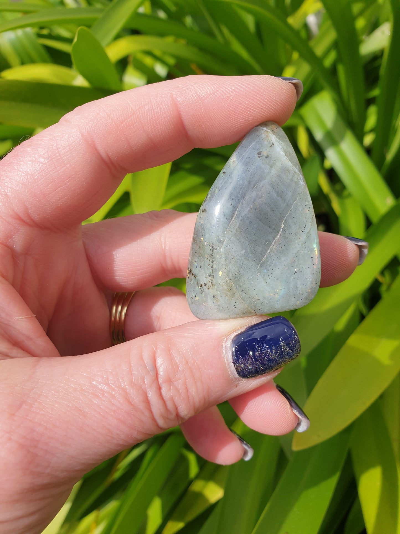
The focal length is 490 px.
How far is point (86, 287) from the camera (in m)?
0.123
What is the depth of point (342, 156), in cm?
14.6
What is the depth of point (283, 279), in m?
0.094
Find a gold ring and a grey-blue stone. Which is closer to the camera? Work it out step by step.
Gold ring: pixel (119, 316), depth ≈ 13.1 cm
Grey-blue stone: pixel (255, 234), depth ≈ 9.2 cm
Comparison: 9.2 < 13.1
Closer: grey-blue stone
